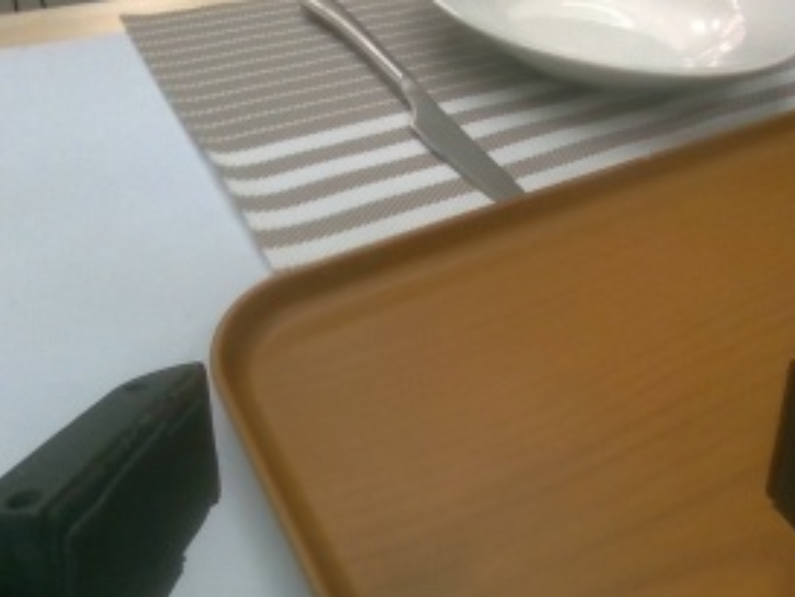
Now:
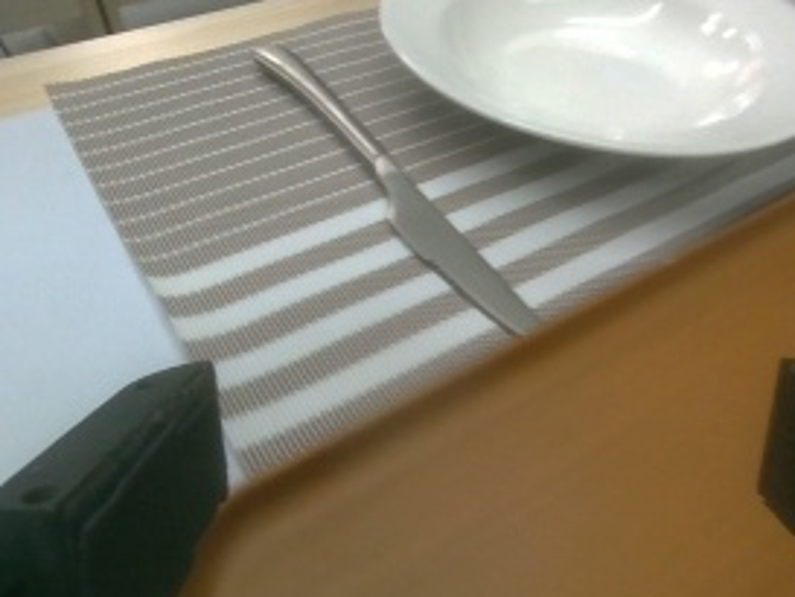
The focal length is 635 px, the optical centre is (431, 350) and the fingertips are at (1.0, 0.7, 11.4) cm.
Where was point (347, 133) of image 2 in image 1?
[377, 61]
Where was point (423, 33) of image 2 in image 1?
out of view
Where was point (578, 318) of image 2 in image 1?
[564, 194]
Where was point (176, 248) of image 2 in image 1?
[229, 135]
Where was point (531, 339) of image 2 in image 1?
[513, 204]
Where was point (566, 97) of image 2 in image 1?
[570, 43]
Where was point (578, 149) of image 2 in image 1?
[576, 84]
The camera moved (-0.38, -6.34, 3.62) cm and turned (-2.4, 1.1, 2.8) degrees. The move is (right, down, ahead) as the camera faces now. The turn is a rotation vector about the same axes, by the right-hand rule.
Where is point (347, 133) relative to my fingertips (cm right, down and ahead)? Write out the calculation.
Match in image 1: (377, 61)
Lens distortion: small
With the camera's turn undone = (377, 61) rotated by (2.4, -1.1, -2.8) degrees = (348, 31)
Shift in y = 31 - 133 = -102 px
Pixels from centre = 31 - 350 = -319 px
Depth = (focal length · move down - pixels from centre · move ahead) / shift = (635 · (-6.34) - (-319) · 3.62) / (-102) = (-4025.9 - (-1154.78)) / (-102) = -2871.12 / (-102) = 28.1 cm
Right of the camera = (x - centre x) · depth / focal length = (347 - 431) · 28.1 / 635 = -3.7 cm
Down from the camera = (y - centre y) · depth / focal length = (133 - 350) · 28.1 / 635 = -9.6 cm
From the fingertips = (right, down, depth) - fingertips = (-3.7, -9.6, 28.1) - (1.0, 0.7, 11.4) = (-4.7, -10.3, 16.7) cm
Would closing now pinch that exact spot? no
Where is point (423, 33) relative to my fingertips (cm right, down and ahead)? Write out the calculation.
Match in image 1: out of view, so can't triangulate
Depth by eye ≈ 28.9 cm
Right of the camera = (x - centre x) · depth / focal length = (423 - 431) · 28.9 / 635 = -0.4 cm
Down from the camera = (y - centre y) · depth / focal length = (33 - 350) · 28.9 / 635 = -14.4 cm
From the fingertips = (right, down, depth) - fingertips = (-0.4, -14.4, 28.9) - (1.0, 0.7, 11.4) = (-1.4, -15.1, 17.5) cm
Would closing now pinch that exact spot? no
